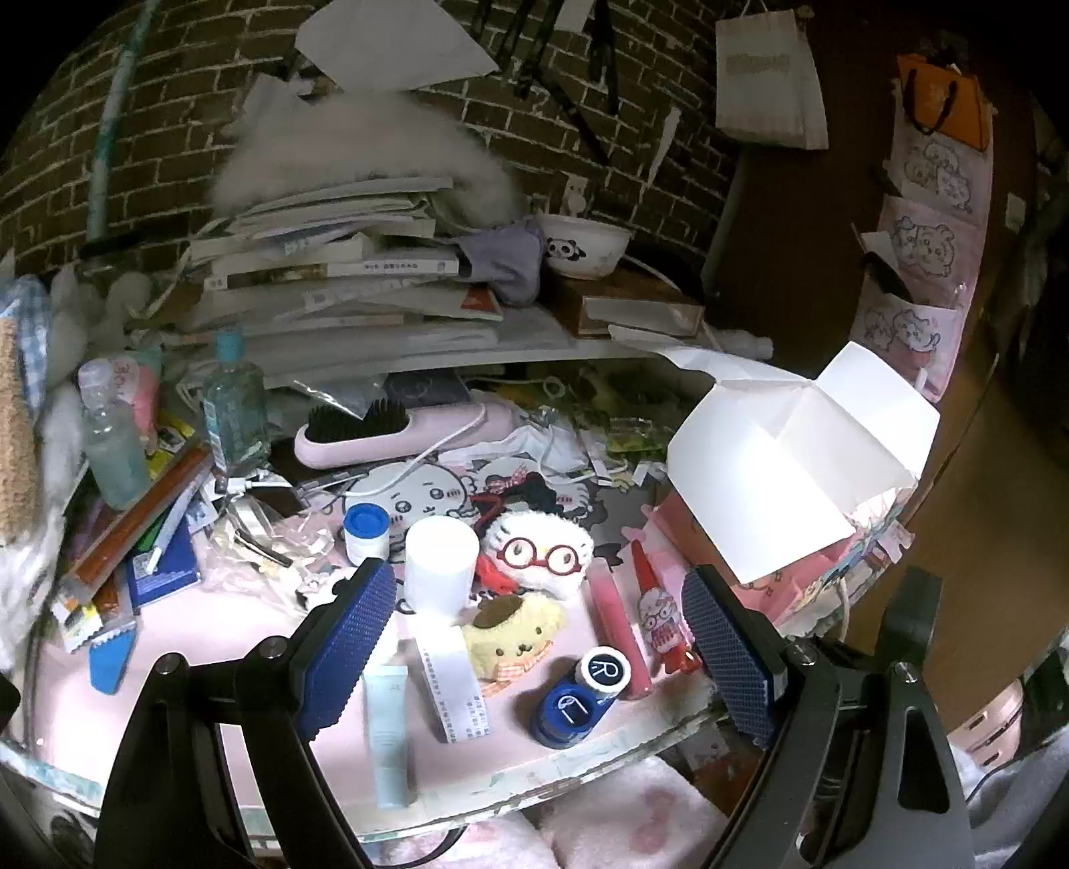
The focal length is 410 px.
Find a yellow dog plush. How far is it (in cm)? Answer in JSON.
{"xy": [512, 632], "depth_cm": 20.5}
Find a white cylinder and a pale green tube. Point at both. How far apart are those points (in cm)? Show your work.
White cylinder: at (438, 562), depth ≈ 20.2 cm
Pale green tube: at (388, 729), depth ≈ 16.4 cm
Offset in the image plane ≈ 8.7 cm
Depth offset = 20.2 − 16.4 = 3.8 cm
Total distance = √(offset in the image plane² + depth offset²) = √(8.7² + 3.8²) = 9.5 cm
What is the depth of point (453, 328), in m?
0.346
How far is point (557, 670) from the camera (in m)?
0.218
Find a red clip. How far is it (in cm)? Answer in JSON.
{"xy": [662, 622], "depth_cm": 24.0}
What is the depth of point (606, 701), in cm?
19.1
